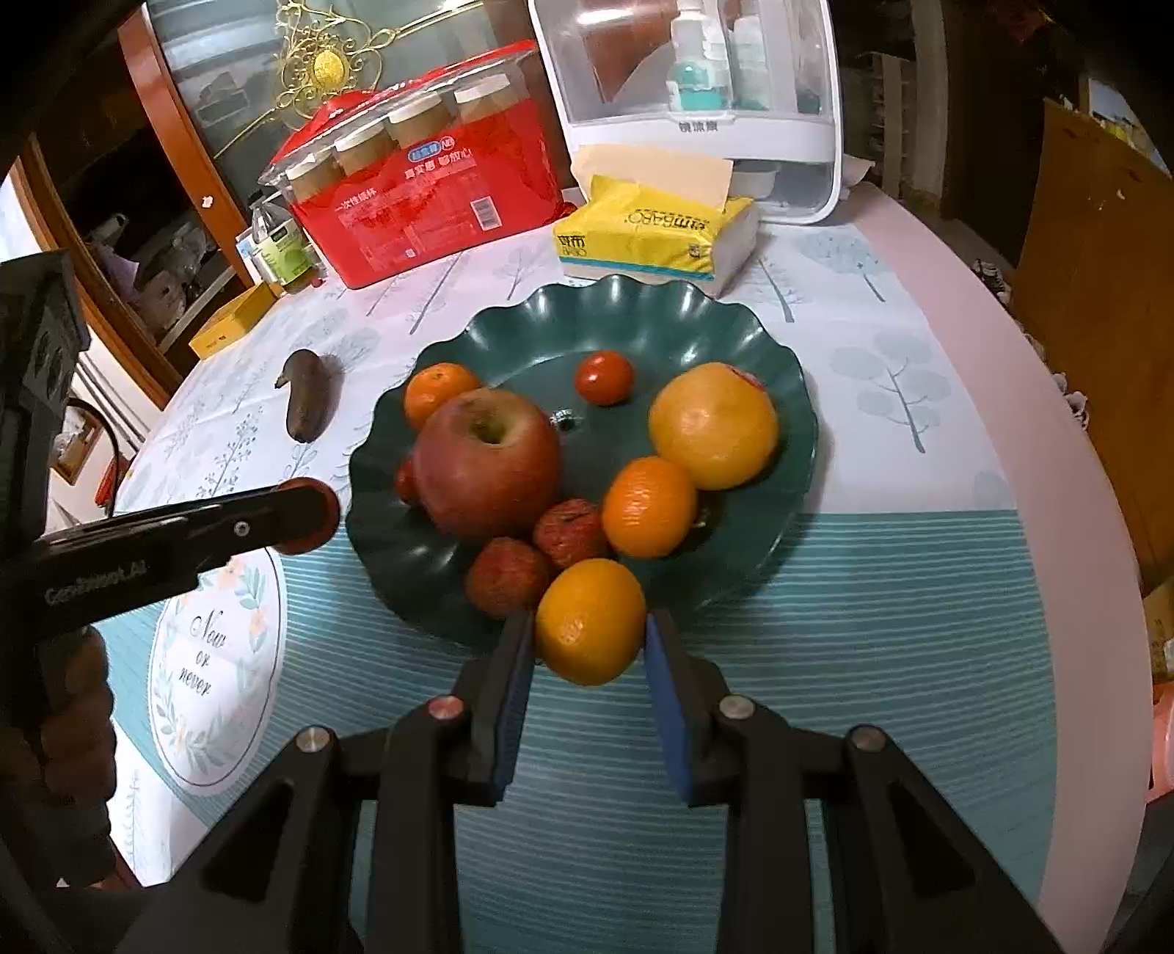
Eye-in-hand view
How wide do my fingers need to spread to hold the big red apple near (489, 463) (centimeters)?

6 cm, roughly.

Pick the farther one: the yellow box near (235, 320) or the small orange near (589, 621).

The yellow box is farther.

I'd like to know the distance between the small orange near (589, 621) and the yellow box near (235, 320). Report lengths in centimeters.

They're about 76 cm apart.

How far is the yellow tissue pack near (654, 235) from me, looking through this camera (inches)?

Roughly 10 in from the viewpoint.

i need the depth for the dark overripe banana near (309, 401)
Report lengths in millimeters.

Looks like 291 mm.

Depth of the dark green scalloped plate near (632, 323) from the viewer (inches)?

Approximately 10 in.

